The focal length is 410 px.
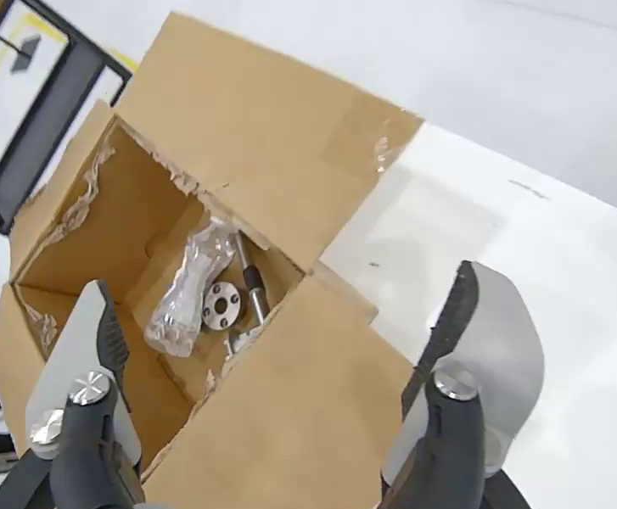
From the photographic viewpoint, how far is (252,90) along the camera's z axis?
0.319 meters

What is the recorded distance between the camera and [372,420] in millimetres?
238

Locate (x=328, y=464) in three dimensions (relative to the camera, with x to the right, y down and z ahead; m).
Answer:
(0.010, 0.127, 0.240)

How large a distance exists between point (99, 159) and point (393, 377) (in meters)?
0.385

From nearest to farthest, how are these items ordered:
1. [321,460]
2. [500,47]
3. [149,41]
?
[321,460]
[500,47]
[149,41]

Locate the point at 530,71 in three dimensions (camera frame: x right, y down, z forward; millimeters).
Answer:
(549, -455, 1045)

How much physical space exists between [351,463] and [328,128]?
0.697 ft

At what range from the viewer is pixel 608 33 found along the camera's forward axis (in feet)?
3.248

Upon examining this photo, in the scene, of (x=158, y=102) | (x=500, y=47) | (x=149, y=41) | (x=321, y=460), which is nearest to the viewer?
(x=321, y=460)

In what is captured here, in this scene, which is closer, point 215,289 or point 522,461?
point 522,461

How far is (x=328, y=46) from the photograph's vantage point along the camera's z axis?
55.05 inches

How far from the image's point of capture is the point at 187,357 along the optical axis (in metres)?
0.488

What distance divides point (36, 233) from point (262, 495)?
0.391m

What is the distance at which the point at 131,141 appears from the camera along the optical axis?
44.3cm

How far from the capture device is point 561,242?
0.351 metres

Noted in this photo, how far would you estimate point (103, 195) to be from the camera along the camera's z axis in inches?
18.14

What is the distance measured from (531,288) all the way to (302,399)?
0.225 meters

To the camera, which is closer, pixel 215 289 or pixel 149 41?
pixel 215 289

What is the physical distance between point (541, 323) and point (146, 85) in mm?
420

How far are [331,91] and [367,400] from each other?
0.204 metres

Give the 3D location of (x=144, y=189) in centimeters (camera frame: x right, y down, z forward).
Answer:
(-20.5, -7.8, 49.0)

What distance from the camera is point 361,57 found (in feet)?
4.305

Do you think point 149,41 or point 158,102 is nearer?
point 158,102
